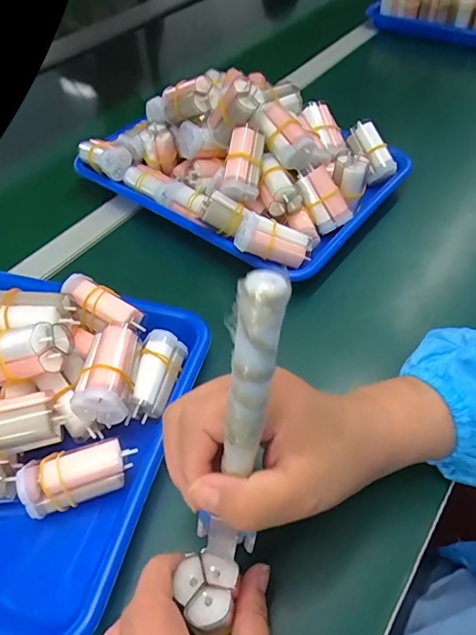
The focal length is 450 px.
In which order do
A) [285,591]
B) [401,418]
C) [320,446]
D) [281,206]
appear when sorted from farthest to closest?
[281,206] → [285,591] → [401,418] → [320,446]

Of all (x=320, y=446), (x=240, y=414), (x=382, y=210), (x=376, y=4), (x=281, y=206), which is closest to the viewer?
(x=240, y=414)

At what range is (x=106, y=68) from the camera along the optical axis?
1.80 metres

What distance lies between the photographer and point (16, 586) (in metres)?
0.28

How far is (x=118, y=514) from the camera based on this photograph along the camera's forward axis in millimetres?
298

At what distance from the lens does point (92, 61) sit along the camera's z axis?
1.79 meters

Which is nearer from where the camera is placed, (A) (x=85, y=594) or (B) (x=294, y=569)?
(A) (x=85, y=594)

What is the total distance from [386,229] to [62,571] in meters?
0.46

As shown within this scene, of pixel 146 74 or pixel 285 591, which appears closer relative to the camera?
pixel 285 591

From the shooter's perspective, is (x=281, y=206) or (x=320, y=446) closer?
(x=320, y=446)

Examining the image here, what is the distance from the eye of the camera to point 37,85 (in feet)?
6.55

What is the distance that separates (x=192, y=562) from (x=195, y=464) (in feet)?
0.22

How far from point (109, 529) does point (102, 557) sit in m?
0.02

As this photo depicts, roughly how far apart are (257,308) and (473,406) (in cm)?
17.9

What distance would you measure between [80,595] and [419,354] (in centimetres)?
26.3

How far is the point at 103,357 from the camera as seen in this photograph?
32.5 cm

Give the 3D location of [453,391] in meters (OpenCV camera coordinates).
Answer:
(0.132, 0.045, 0.277)

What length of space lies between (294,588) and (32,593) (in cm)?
16.6

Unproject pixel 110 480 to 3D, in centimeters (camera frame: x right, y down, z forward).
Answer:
(-8.4, 10.8, 29.9)

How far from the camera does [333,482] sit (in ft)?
0.71

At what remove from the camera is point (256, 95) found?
0.42 meters

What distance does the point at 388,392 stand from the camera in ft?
0.91

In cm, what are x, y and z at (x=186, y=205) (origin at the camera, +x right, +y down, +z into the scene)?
(-5.4, -11.8, 47.6)
